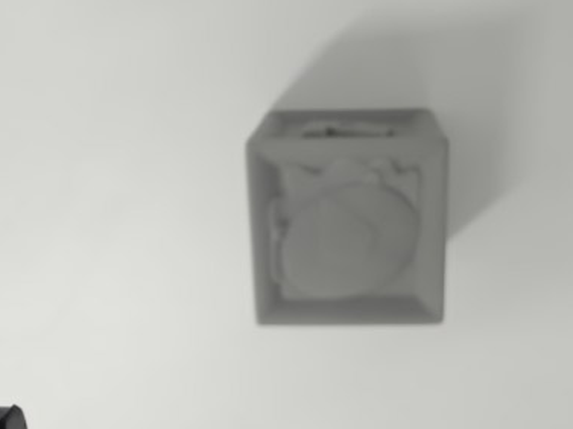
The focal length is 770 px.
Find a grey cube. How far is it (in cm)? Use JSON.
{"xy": [348, 224], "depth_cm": 21.2}
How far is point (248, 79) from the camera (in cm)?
25.2
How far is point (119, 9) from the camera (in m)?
0.246
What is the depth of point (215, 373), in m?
0.281
